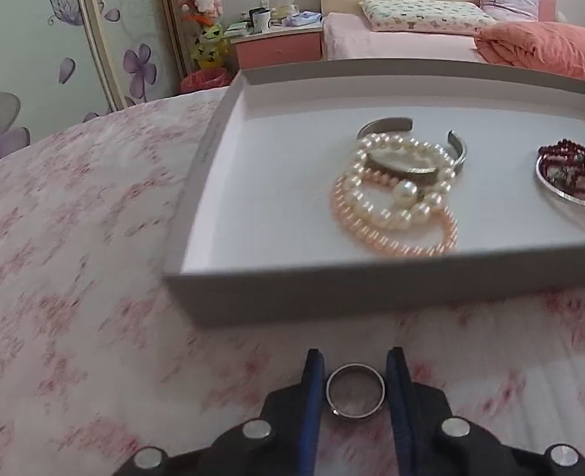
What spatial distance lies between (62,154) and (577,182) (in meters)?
0.443

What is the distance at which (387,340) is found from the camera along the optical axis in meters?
0.130

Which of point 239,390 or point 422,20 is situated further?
point 422,20

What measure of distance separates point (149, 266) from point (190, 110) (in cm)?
19.0

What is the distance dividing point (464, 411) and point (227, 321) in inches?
3.81

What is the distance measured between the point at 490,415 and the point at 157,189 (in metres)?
0.222

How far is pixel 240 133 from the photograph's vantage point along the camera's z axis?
0.254m

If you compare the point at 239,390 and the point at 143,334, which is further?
the point at 143,334

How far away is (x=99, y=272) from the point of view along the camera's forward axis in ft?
0.594

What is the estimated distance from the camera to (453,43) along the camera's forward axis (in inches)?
52.07

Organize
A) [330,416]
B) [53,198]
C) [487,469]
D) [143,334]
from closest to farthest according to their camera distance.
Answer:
[487,469] → [330,416] → [143,334] → [53,198]

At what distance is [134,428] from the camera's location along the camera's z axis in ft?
0.387

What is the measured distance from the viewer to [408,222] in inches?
6.36

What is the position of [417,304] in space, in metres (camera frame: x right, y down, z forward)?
(0.048, 0.025, 0.131)

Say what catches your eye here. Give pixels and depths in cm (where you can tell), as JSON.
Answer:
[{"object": "grey tray", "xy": [217, 296], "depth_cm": 12.7}, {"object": "silver cuff", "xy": [419, 155], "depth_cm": 19.2}, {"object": "silver ring", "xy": [356, 390]}]

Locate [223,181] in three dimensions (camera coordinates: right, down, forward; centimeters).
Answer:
(-4.2, -3.4, 21.1)

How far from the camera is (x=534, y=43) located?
83.1cm

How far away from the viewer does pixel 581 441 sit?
83 mm
